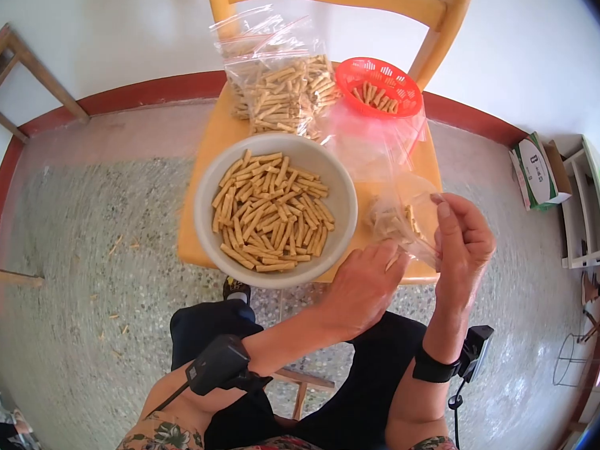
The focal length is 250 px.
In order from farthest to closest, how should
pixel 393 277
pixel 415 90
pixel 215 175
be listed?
pixel 415 90, pixel 215 175, pixel 393 277

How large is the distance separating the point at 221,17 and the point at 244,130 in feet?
0.704

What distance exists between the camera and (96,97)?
0.742m

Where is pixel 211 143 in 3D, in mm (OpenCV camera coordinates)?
(-146, -135, 371)

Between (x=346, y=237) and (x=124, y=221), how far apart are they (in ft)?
2.712

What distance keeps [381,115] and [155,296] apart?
0.807 meters

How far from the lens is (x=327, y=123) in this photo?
0.380 meters

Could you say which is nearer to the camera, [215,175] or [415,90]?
[215,175]

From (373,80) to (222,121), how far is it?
0.305 meters

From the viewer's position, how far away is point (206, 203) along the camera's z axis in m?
0.291

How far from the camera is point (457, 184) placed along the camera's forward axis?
838mm

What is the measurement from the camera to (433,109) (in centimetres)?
90.1

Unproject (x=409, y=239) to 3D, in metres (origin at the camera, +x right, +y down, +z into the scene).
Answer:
(0.143, 0.019, 0.297)

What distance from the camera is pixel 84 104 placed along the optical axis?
74.8 cm

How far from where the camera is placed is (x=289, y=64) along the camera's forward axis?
31.7 cm

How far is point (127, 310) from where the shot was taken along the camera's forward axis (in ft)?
2.127

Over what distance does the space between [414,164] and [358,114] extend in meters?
0.128

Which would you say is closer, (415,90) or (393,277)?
(393,277)

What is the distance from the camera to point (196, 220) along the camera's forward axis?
26.6 centimetres

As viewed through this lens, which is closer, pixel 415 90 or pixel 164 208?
pixel 415 90

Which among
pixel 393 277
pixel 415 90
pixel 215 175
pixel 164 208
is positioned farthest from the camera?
pixel 164 208

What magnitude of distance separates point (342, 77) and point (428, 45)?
18.7 centimetres

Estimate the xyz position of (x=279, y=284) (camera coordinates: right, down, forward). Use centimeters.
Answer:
(-2.2, 6.4, 26.1)
